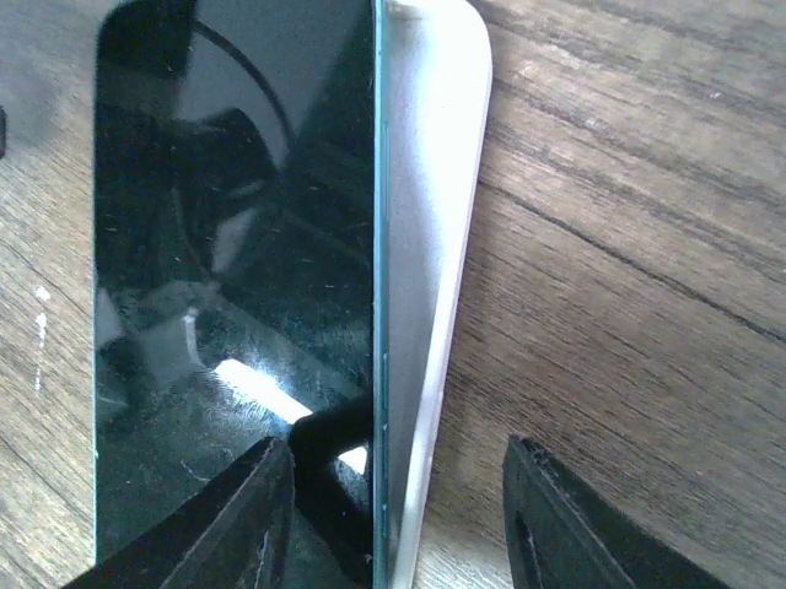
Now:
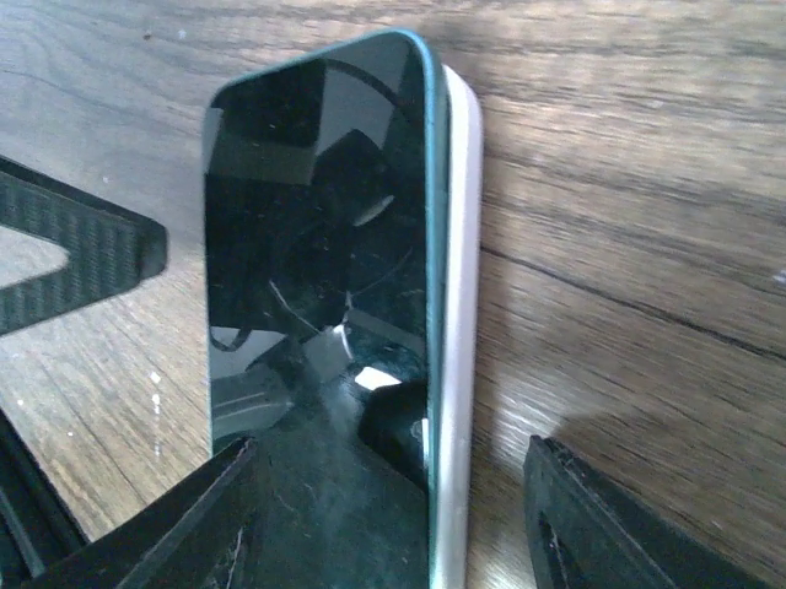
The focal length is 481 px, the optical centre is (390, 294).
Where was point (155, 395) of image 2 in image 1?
[40, 316]
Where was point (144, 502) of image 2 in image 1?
[7, 446]
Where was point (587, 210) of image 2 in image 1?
[632, 182]
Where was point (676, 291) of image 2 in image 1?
[700, 270]
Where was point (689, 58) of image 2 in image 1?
[753, 58]
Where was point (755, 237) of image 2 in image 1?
[777, 233]
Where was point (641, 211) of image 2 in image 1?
[683, 193]
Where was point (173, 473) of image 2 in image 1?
[63, 411]
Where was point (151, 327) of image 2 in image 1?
[42, 229]
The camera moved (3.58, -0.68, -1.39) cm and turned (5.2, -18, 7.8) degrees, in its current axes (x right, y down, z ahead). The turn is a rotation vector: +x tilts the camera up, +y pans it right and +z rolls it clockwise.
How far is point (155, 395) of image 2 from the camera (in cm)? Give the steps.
Match in image 1: (40, 316)
Lens distortion: small
Corrected for the turn = (40, 316) rotated by (-5.2, 18, -7.8) degrees = (238, 385)
Shift in x = 238 - 155 = 83 px
Pixels from centre = 238 - 390 = -152 px
Depth = (focal length * move right - pixels from centre * move ahead) / shift = (481 * 3.58 - (-152) * (-1.39)) / 83 = (1721.98 - 211.28) / 83 = 1510.7 / 83 = 18.2 cm
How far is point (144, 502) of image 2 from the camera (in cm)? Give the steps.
Match in image 1: (7, 446)
Lens distortion: small
Corrected for the turn = (7, 446) rotated by (-5.2, 18, -7.8) degrees = (224, 501)
Shift in x = 224 - 144 = 80 px
Pixels from centre = 224 - 390 = -166 px
Depth = (focal length * move right - pixels from centre * move ahead) / shift = (481 * 3.58 - (-166) * (-1.39)) / 80 = (1721.98 - 230.74) / 80 = 1491.24 / 80 = 18.6 cm
